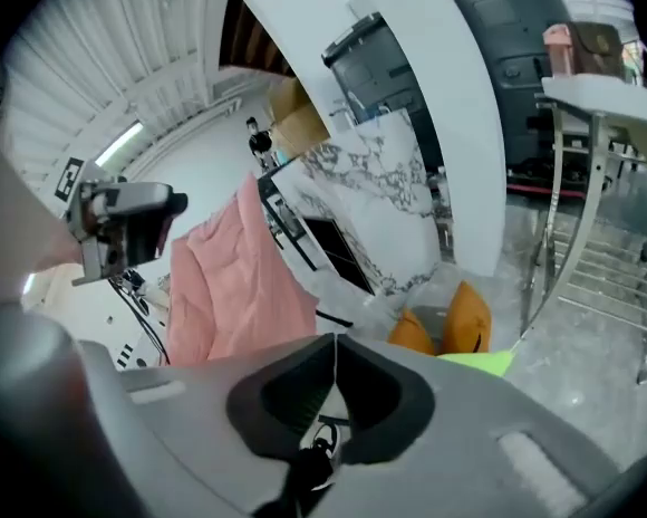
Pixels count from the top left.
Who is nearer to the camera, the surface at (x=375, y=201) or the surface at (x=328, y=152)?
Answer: the surface at (x=328, y=152)
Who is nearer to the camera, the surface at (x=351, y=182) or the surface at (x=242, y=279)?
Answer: the surface at (x=351, y=182)
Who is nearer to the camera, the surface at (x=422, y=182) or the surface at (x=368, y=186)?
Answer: the surface at (x=368, y=186)
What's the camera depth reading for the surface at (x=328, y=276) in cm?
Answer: approx. 133.5 centimeters
